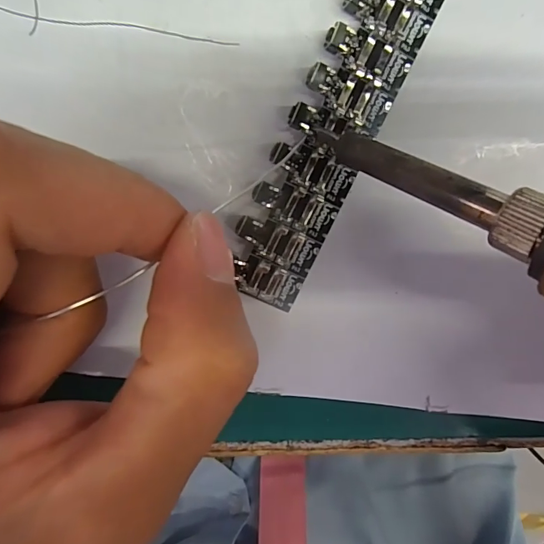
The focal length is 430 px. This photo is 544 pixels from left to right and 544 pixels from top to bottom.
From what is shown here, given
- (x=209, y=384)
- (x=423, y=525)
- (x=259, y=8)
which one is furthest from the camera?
(x=423, y=525)

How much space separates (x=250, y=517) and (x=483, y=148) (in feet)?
0.88

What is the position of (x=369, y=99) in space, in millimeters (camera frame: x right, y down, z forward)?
(27, -47, 115)

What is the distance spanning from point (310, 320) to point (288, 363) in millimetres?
14

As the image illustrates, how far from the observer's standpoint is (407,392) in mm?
130

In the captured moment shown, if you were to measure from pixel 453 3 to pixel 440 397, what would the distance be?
11.1 cm

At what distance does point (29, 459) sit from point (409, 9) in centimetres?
13.2

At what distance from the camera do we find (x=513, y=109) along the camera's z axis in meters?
0.12

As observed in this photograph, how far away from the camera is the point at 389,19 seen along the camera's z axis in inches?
4.36

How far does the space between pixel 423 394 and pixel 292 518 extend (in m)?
0.20

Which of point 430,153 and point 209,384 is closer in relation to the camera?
point 209,384

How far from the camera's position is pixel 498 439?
0.14 meters

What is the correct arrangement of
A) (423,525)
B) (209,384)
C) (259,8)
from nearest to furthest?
(209,384), (259,8), (423,525)

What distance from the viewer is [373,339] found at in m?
0.13

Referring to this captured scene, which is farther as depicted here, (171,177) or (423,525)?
(423,525)

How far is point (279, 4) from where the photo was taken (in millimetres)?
113

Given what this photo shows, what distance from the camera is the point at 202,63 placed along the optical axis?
115 millimetres

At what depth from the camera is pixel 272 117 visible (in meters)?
0.12

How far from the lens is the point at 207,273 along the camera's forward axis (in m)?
0.08

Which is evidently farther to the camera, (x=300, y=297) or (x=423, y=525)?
(x=423, y=525)

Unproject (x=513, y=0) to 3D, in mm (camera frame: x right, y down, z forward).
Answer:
(66, -74, 112)

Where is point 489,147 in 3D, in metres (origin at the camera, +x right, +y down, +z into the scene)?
(0.062, -0.035, 0.119)
